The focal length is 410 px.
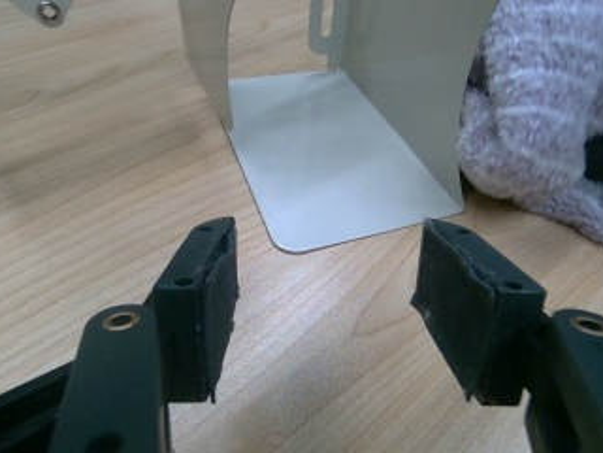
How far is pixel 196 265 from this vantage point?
76 mm

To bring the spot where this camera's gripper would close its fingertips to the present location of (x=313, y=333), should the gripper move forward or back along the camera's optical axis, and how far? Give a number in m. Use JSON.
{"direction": "forward", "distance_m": 0.024}

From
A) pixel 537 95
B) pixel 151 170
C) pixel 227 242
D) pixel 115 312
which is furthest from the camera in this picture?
pixel 151 170

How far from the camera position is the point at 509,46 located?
0.538ft

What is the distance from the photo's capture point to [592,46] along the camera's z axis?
0.156m

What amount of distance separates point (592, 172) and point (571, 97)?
0.121 ft

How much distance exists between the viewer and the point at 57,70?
0.244 metres

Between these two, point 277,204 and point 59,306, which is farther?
point 277,204

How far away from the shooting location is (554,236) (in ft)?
0.578

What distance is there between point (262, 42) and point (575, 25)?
0.193 m

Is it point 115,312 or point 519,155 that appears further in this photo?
point 519,155

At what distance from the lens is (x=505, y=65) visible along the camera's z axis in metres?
0.164

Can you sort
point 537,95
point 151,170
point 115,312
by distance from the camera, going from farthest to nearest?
point 151,170, point 537,95, point 115,312

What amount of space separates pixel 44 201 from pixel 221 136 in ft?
0.282

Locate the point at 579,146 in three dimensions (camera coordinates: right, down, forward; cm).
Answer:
(11.1, -3.2, 16.6)

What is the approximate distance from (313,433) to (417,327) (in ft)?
0.166

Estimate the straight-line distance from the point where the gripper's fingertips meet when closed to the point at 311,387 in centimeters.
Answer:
4.3

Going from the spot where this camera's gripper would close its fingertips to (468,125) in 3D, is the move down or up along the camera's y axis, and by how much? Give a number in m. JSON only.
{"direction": "up", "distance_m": 0.051}

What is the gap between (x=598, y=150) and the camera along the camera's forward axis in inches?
6.70

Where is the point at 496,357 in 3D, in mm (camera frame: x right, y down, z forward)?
(33, 22, 71)

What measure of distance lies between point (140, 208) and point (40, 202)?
0.043m

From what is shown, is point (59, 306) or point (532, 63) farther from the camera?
point (532, 63)

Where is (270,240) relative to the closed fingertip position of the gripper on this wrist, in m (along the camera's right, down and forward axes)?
(-0.019, -0.002, 0.050)

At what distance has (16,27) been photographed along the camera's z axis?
0.281m

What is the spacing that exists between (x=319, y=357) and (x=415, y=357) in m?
0.031

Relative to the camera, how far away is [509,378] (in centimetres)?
7.2

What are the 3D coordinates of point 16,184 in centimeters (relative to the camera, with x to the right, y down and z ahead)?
(-12.6, -1.9, 17.6)
